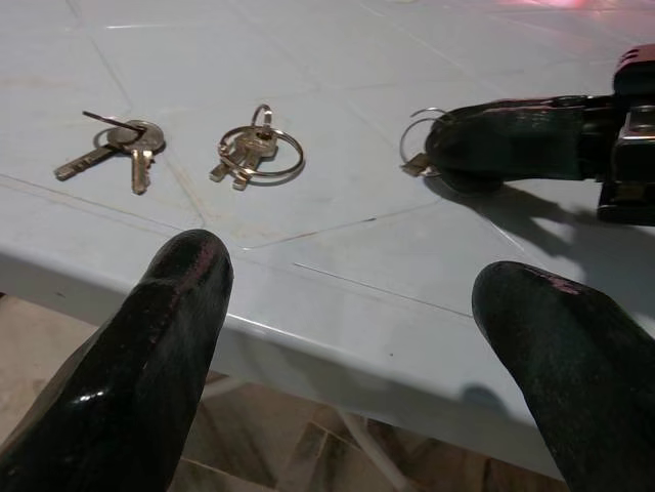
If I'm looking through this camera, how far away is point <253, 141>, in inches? About 8.2 in
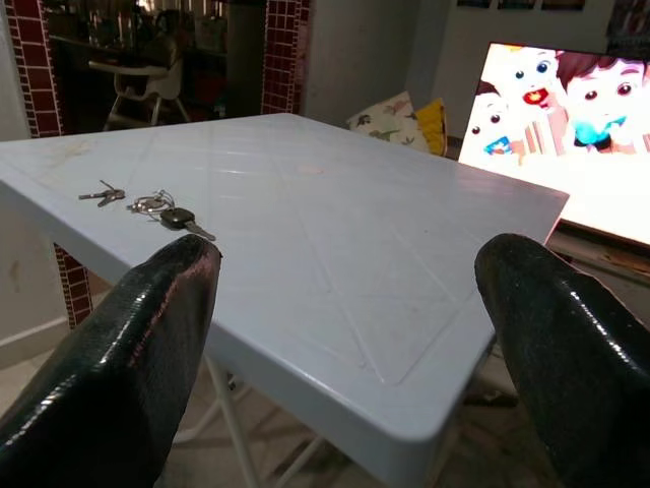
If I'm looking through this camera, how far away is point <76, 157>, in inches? About 24.8 in
